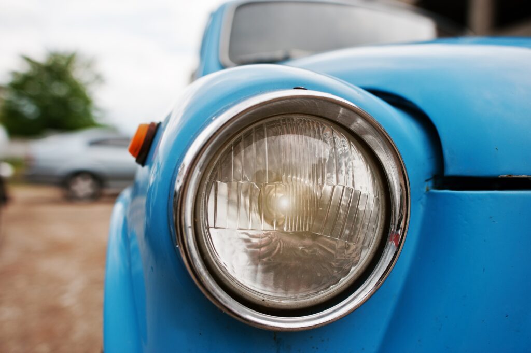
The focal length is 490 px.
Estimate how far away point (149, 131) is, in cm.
57.3
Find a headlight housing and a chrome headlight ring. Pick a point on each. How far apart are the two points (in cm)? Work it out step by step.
Headlight housing: pixel (290, 209), depth: about 46.1 cm
Chrome headlight ring: pixel (233, 128), depth: about 43.5 cm
Gap across the image: about 9.0 cm
Depth gap = 46.1 - 43.5 = 2.6 cm
Total distance = sqrt(gap across the image^2 + depth gap^2) = sqrt(9.0^2 + 2.6^2) = 9.4 cm
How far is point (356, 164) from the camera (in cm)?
46.7
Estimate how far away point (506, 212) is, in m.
0.477
